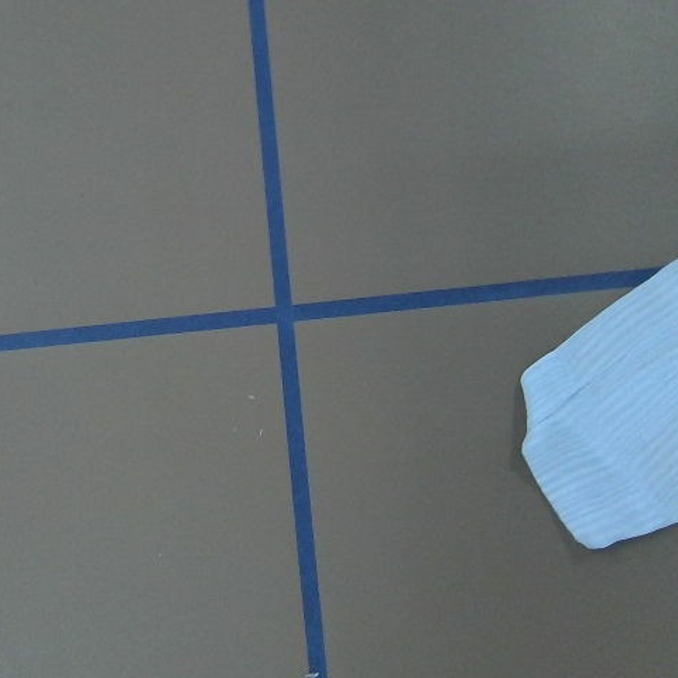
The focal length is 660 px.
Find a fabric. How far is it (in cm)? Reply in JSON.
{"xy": [610, 396], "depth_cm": 36.9}
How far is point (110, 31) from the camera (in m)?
0.410
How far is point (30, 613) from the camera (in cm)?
37.9
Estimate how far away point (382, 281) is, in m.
0.386
